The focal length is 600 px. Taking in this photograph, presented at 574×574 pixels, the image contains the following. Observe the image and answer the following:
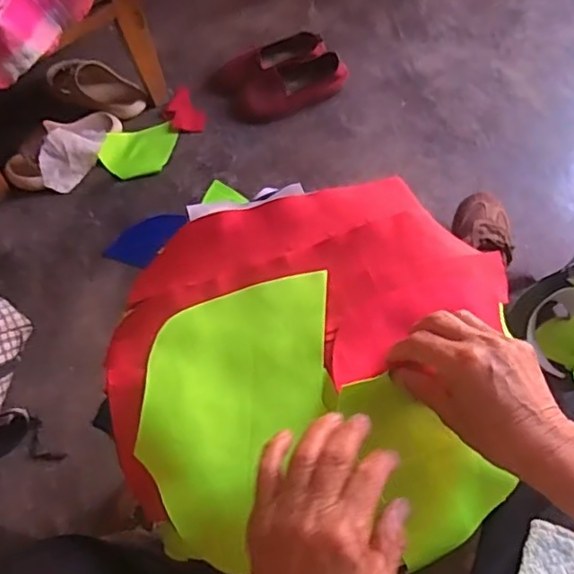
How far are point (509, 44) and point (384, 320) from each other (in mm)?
1032

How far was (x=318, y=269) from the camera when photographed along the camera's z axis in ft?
1.642

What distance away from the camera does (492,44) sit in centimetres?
126.9

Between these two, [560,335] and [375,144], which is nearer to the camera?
[560,335]

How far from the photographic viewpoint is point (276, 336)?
474 mm

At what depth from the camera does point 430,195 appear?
108.3 cm

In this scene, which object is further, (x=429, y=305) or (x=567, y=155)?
(x=567, y=155)

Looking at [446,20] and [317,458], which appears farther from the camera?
[446,20]

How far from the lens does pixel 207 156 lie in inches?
44.97

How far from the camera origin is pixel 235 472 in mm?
436

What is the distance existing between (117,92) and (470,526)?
1.035 m

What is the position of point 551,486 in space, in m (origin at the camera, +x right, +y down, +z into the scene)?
(0.164, 0.124, 0.374)

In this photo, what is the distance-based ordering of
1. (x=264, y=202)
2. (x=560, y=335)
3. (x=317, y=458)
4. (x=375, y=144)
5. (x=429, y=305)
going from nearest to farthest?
1. (x=317, y=458)
2. (x=429, y=305)
3. (x=264, y=202)
4. (x=560, y=335)
5. (x=375, y=144)

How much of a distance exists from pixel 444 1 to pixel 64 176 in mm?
900

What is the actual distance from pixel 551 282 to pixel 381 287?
0.327 m

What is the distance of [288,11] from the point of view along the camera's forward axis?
133.5 cm

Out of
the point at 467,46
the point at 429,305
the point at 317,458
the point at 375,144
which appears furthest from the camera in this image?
the point at 467,46

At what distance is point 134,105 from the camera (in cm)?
119.0

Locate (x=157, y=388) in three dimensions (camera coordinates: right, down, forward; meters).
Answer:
(-0.099, 0.078, 0.458)

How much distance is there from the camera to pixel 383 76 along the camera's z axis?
1220 mm

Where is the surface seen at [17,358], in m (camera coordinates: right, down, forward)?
(-0.420, 0.111, 0.937)

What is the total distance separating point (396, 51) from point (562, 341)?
31.09 inches

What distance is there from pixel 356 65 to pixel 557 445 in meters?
1.025
